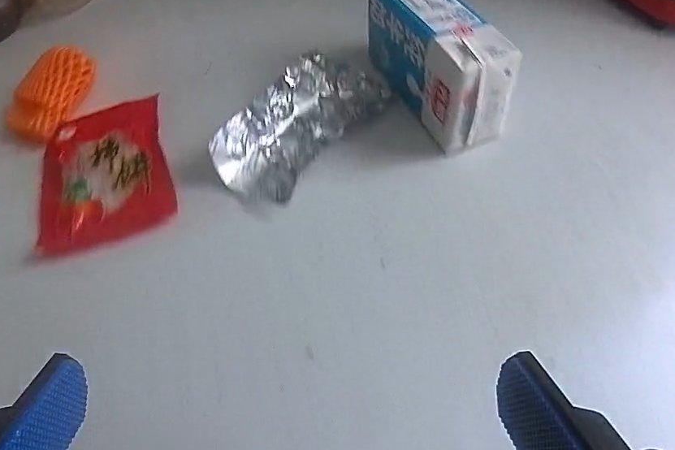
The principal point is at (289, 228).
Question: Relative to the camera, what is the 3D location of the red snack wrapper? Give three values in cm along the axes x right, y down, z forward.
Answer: (-11.0, -1.8, 29.0)

